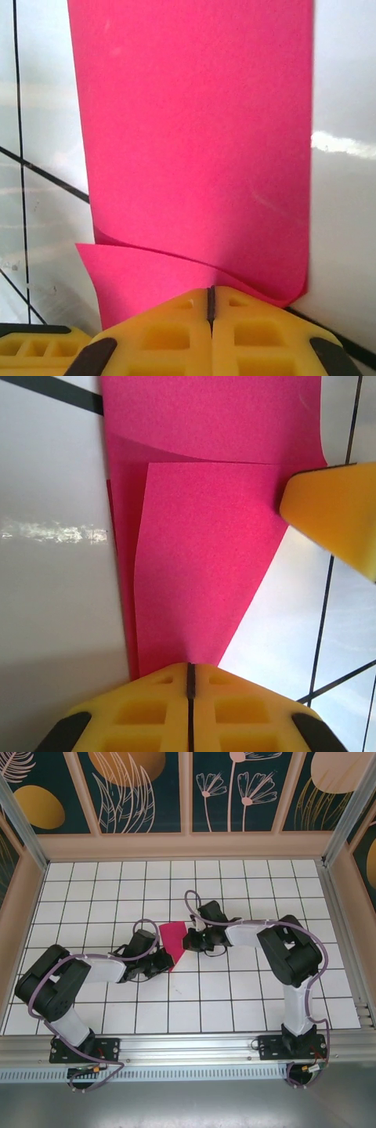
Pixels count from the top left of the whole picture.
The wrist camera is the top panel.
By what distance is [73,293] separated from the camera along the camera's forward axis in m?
0.165

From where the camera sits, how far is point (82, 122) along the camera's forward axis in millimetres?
133

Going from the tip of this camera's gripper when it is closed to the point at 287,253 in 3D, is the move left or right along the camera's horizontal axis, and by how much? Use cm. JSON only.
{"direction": "right", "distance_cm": 1.8}

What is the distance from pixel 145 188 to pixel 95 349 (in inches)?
2.32

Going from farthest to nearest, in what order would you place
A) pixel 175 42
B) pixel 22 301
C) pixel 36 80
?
pixel 22 301, pixel 36 80, pixel 175 42

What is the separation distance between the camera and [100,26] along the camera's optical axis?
0.374 ft

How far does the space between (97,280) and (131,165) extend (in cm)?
6.0

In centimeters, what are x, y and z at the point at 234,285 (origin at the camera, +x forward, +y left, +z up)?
(8.9, -1.4, -2.8)

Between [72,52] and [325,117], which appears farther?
[72,52]

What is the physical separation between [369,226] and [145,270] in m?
0.079

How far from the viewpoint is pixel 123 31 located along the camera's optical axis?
10.6 cm

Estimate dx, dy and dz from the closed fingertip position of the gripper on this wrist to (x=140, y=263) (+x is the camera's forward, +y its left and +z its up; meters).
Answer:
(0.025, 0.025, 0.007)

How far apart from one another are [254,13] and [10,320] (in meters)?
0.280

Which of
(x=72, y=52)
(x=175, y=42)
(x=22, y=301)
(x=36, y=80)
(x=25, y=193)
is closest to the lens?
(x=175, y=42)

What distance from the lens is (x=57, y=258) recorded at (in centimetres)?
17.1

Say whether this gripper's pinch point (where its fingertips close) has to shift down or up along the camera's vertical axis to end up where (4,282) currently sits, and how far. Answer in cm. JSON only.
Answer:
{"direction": "down", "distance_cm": 3.8}

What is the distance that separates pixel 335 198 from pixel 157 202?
6.0 cm

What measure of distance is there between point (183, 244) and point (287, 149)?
0.154 ft

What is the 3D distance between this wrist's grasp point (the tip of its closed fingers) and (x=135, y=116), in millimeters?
67

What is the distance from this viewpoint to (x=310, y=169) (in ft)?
0.229

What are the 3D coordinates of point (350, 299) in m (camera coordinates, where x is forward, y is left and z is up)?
(0.068, -0.037, -0.025)

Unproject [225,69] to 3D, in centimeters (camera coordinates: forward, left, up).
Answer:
(8.1, -1.0, 3.1)

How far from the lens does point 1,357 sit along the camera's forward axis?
0.131 meters

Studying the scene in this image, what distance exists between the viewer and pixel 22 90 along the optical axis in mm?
169

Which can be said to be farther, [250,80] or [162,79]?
[162,79]

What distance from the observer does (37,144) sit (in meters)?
0.167

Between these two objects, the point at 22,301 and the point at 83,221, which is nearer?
the point at 83,221
